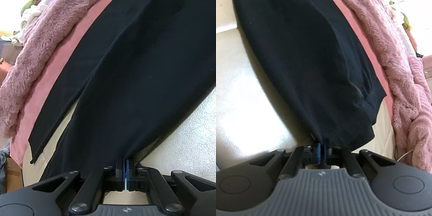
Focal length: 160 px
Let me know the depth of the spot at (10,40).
1.82 m
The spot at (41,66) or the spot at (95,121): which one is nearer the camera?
The spot at (95,121)
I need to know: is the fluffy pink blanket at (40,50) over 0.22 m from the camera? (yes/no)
Yes
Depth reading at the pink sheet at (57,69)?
0.44 m
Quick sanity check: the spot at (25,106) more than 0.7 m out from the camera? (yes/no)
No
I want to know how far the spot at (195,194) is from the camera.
0.06 m
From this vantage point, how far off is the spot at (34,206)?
0.05 m
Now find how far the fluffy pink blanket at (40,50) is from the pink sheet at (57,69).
0.09 m
